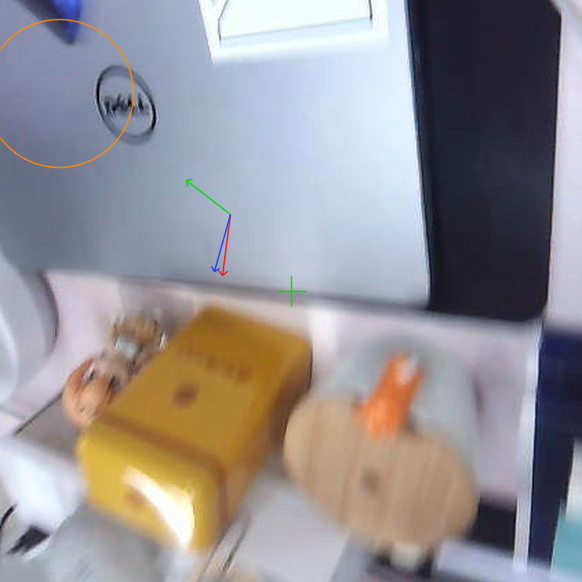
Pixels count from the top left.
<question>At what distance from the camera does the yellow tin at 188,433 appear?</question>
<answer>34.7 cm.</answer>
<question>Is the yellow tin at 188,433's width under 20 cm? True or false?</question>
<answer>True.</answer>
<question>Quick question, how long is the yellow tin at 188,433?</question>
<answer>14.6 cm.</answer>
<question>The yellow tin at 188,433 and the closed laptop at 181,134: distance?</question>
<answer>16.6 cm.</answer>
